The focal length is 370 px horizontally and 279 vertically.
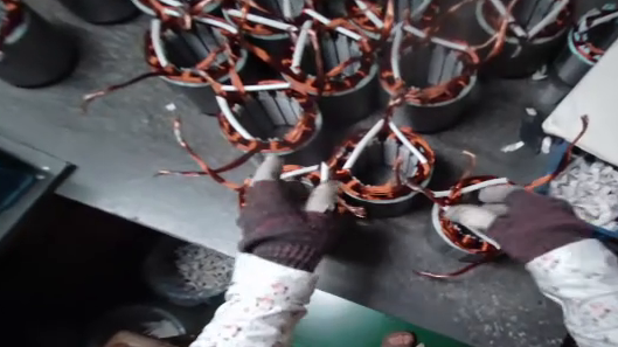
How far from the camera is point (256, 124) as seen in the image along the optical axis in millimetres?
623

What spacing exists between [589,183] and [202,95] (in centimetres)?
58.4

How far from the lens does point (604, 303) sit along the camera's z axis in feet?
0.750

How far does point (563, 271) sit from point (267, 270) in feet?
0.833

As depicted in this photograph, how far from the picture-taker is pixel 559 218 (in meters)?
0.293

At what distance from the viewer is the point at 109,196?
61.7cm

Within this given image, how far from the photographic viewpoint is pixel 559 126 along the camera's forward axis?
476 millimetres

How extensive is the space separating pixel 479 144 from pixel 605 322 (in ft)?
1.337

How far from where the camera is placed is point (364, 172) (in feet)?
1.824

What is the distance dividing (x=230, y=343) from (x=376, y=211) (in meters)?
0.327

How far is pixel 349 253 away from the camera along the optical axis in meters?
0.507

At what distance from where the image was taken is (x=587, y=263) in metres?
0.252

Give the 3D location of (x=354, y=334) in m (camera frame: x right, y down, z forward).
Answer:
(0.141, 0.752, 1.182)

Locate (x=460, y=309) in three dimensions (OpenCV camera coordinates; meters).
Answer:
(0.205, 0.237, 0.440)

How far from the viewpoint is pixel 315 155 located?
0.591 meters

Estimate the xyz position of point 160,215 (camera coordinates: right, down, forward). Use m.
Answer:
(-0.211, 0.084, 0.591)
